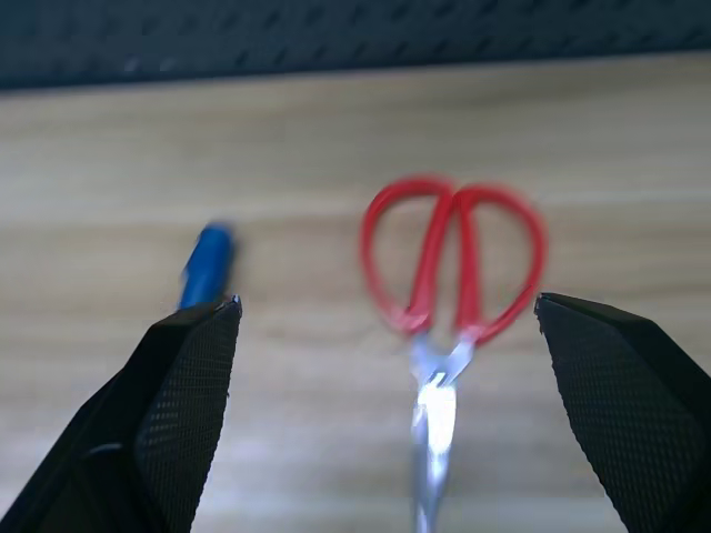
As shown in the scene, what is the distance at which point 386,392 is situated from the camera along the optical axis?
0.657 feet

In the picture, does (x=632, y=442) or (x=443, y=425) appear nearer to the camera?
(x=632, y=442)

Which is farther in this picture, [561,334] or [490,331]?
[490,331]

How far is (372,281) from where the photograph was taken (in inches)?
8.82

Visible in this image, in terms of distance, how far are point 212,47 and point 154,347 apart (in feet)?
1.027

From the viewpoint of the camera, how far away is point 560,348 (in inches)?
3.66

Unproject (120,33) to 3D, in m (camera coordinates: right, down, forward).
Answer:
(-0.168, -0.168, 0.310)

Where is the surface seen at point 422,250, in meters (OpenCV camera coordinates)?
(0.036, -0.009, 0.230)

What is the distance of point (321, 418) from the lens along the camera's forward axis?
199mm

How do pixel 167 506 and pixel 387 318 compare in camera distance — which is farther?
pixel 387 318

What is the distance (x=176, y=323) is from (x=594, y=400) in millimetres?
77

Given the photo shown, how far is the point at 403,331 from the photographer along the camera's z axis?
0.212 m

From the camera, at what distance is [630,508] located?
0.069m

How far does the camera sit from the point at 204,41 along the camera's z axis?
315 millimetres

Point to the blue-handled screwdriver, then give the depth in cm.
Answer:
[208,263], 22.8 cm

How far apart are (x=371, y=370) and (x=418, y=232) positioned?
7.9 cm

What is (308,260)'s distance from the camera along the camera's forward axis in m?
0.234

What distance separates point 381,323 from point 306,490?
3.21 inches
